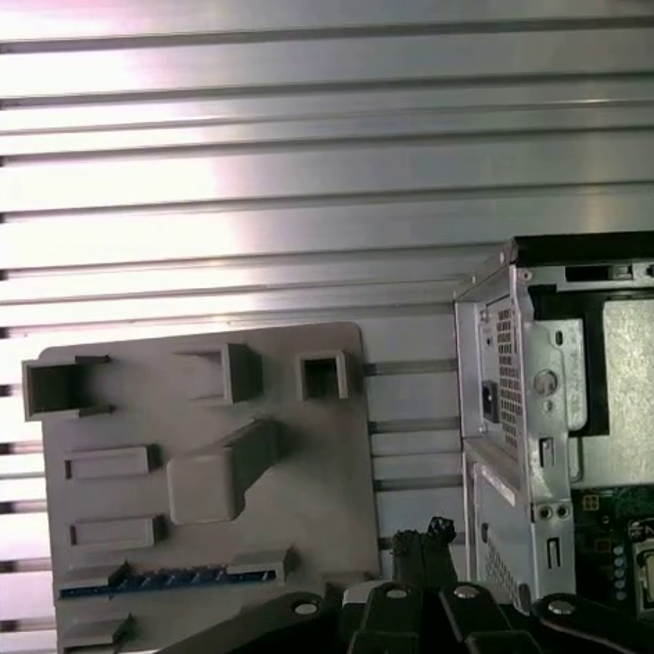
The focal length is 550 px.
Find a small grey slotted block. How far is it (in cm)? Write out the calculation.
Location: (211, 478)
Edge pixels: (211, 444), (241, 511)
Size in the image = √((241 − 211)² + (511 − 444)²) = 73 px
True size ≈ 3.2 cm
Depth = focal length × true size / size in the image = 550 × 3.2 / 73 = 24.1 cm
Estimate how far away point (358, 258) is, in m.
0.38
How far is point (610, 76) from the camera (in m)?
0.39
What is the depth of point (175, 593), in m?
0.36
